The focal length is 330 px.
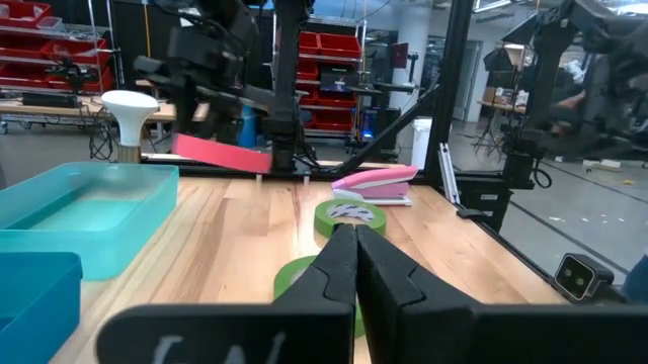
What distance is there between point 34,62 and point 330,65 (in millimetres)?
2898

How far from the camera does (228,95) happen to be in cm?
42.4

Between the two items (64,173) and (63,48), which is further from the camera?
(63,48)

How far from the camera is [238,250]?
18.10 inches

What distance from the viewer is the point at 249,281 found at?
0.395 meters

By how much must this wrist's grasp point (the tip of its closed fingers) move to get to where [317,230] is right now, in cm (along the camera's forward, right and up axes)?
(41.3, -2.5, -5.1)

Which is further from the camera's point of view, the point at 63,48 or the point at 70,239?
the point at 63,48

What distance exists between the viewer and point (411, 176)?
0.650 metres

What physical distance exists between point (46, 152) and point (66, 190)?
2.973 metres

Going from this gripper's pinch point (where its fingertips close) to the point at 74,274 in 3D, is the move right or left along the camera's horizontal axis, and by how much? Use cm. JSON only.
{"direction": "left", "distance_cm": 24.0}

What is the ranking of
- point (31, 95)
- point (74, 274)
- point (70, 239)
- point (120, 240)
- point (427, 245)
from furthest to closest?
point (31, 95) → point (427, 245) → point (120, 240) → point (70, 239) → point (74, 274)

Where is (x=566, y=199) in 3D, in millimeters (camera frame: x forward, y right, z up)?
(3093, 2284, -132)

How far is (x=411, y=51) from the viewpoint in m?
4.072

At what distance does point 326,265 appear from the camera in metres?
0.075

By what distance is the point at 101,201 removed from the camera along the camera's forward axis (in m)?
0.571

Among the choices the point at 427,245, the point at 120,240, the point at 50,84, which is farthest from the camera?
the point at 50,84

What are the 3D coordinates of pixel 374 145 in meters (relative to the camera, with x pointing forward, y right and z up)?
(0.753, 0.108, 0.094)

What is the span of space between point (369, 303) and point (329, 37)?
393.5 centimetres

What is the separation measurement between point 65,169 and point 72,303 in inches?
13.69

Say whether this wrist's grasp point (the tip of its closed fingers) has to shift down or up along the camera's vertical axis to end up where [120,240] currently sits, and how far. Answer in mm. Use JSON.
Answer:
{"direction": "down", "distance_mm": 44}

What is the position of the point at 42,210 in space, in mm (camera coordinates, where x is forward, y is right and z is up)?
(493, -433, -38)

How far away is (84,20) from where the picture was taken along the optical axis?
3.266 m

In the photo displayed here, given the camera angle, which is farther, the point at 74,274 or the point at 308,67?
the point at 308,67

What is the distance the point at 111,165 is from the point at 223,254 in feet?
0.956

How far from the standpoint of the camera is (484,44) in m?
4.143

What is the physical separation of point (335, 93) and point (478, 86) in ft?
6.426

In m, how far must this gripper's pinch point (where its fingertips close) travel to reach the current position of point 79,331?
0.331
